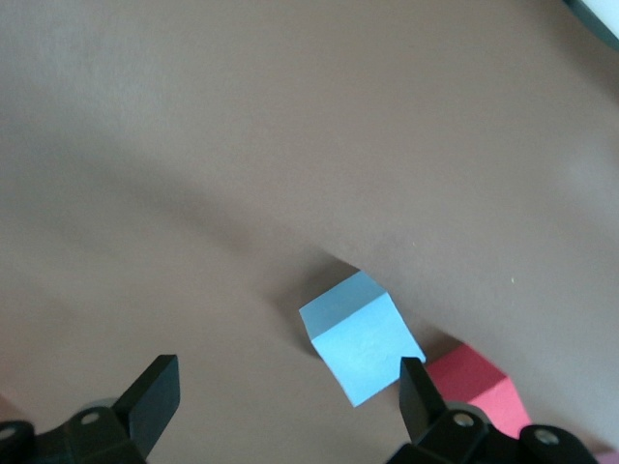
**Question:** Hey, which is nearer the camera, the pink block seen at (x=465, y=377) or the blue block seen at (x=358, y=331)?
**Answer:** The blue block, I think.

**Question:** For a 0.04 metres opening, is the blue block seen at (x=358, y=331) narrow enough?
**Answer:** No.

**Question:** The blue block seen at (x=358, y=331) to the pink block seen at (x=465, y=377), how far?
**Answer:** About 11.6 centimetres.

